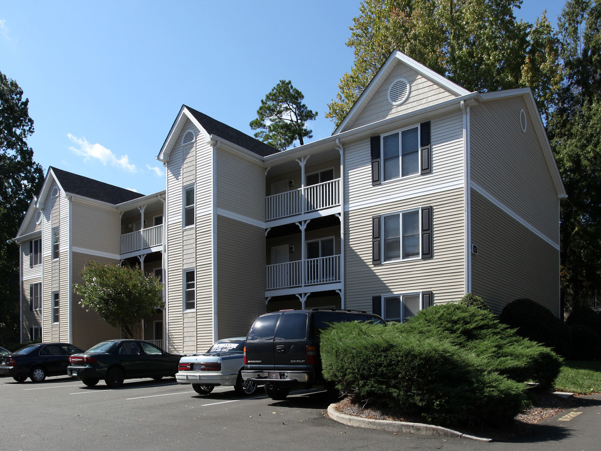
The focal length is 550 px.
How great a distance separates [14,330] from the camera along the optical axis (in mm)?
42656

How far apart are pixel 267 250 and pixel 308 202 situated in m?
4.39

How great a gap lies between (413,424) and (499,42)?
30275mm

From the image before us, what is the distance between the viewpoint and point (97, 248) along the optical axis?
29.8 m

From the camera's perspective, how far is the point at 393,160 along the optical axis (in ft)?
65.2

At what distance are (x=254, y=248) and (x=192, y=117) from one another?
6.32 m

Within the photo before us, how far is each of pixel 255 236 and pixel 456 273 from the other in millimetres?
9147

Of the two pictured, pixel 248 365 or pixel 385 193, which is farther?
pixel 385 193

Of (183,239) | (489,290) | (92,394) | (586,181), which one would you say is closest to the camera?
(92,394)

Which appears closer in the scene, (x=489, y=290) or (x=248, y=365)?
(x=248, y=365)

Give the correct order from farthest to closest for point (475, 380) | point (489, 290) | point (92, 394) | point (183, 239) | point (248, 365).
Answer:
point (183, 239)
point (489, 290)
point (92, 394)
point (248, 365)
point (475, 380)

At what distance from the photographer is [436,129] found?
1885cm

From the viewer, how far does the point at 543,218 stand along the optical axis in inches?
1005

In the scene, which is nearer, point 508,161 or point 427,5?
point 508,161

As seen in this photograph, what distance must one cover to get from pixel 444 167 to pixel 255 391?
9.59m

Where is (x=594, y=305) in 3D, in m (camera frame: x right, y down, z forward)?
(21.17, 5.80, 40.06)

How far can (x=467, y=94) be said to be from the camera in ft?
59.7

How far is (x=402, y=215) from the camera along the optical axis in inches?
761

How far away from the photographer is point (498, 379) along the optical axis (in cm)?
866

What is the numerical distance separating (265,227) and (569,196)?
719 inches

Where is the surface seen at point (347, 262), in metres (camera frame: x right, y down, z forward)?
(1.74, 1.39, 20.61)

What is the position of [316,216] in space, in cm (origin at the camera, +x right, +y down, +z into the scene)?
(63, -36, 2202)

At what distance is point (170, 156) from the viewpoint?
24857 mm
